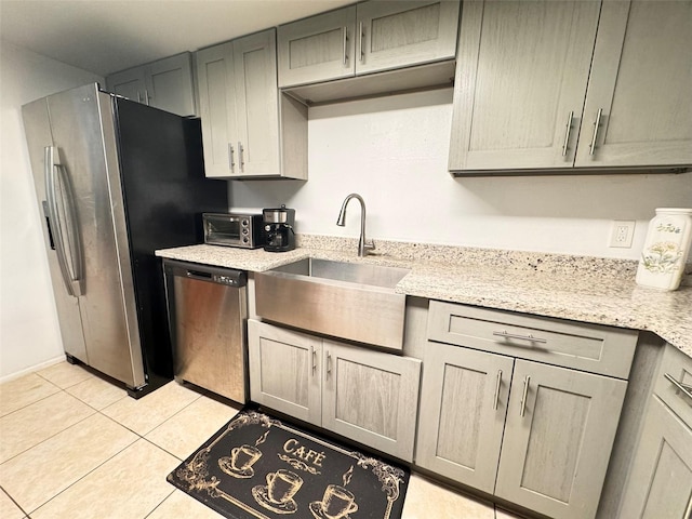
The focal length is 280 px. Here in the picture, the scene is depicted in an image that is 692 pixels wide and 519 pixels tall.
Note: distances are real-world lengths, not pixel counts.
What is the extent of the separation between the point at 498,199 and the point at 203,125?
6.18 ft

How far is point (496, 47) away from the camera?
1.17 metres

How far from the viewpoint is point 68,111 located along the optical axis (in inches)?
61.5

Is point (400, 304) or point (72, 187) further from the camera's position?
point (72, 187)

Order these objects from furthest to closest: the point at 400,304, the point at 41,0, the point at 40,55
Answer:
the point at 40,55, the point at 41,0, the point at 400,304

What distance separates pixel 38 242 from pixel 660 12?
352 cm

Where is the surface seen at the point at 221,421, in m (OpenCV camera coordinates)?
(-0.72, 0.93, 1.63)

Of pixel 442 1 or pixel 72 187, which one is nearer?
pixel 442 1

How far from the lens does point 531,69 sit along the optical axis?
1.13 m

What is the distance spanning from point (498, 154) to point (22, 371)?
3318 millimetres

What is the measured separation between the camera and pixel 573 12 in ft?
3.45

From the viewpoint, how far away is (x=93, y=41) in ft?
5.84

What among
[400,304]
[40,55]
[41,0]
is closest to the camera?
[400,304]

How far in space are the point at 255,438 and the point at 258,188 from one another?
165 cm

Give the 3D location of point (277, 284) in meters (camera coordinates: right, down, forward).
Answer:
(-0.34, 0.13, 1.41)

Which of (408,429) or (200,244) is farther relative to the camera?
(200,244)

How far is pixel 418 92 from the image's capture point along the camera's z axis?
5.30 feet

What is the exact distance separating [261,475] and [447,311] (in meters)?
1.13

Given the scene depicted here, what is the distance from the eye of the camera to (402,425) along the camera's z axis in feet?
4.13

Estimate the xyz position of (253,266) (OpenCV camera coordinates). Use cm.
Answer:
(-47, 4, 146)

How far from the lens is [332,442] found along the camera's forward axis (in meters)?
1.51

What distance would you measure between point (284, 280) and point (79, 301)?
1573 millimetres

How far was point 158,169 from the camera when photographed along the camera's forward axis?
175 cm
